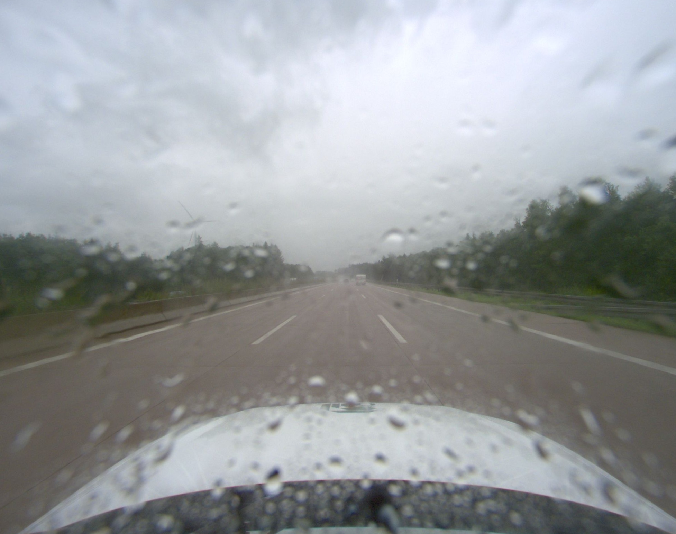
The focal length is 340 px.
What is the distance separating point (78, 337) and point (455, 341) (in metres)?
9.34

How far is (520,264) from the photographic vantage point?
50.4 metres

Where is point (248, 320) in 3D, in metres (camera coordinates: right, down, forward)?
(-3.39, 2.01, 12.77)

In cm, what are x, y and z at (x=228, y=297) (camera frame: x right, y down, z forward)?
(-641, 180, 1970)

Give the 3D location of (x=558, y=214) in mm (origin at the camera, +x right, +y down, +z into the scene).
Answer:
(32645, -7608, 49331)

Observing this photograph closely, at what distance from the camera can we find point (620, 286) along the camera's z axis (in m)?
34.3

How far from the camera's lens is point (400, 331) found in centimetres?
940

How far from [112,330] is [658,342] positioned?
13898 millimetres

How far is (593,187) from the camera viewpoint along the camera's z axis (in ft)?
141

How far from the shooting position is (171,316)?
13067 millimetres

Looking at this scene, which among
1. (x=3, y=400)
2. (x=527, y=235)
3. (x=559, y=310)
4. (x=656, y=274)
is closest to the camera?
(x=3, y=400)

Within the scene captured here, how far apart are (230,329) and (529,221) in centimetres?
5456

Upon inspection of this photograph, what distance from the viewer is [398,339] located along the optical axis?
8.08 m

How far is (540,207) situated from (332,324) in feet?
176

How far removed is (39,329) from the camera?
7665 mm

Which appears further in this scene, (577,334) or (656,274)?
(656,274)

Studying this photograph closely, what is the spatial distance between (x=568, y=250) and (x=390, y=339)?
1606 inches

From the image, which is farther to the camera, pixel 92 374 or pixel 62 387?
pixel 92 374

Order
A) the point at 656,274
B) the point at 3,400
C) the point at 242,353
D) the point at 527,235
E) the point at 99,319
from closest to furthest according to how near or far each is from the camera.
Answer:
1. the point at 3,400
2. the point at 242,353
3. the point at 99,319
4. the point at 656,274
5. the point at 527,235

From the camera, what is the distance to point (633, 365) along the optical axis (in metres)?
5.65

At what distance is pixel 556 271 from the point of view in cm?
4041

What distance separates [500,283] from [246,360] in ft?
203

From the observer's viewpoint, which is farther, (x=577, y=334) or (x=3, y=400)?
(x=577, y=334)
